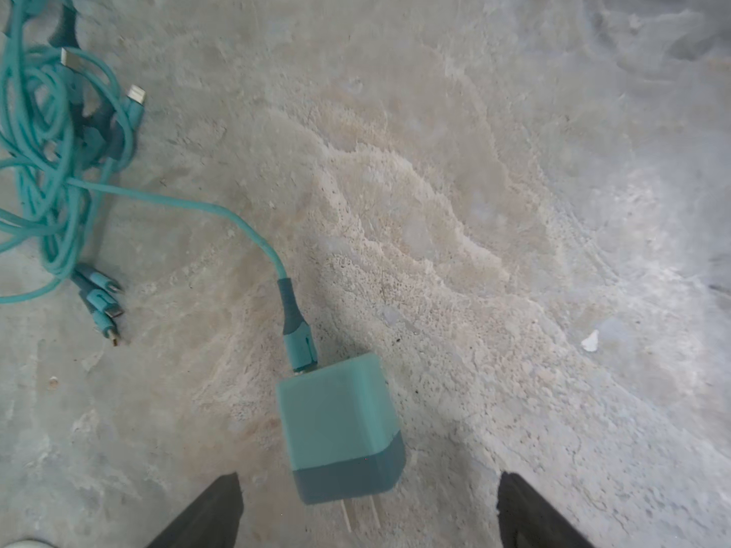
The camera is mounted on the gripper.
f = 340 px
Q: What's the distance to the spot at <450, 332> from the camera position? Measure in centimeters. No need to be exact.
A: The depth is 14 cm.
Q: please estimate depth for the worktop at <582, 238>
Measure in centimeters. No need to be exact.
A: 12 cm.
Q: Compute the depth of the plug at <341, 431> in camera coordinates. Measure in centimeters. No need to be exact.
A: Its depth is about 12 cm.
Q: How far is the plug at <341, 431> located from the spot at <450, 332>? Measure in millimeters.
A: I get 55 mm.
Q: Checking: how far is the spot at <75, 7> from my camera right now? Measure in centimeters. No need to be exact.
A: Maybe 22 cm.
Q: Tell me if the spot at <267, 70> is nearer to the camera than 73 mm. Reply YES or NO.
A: NO
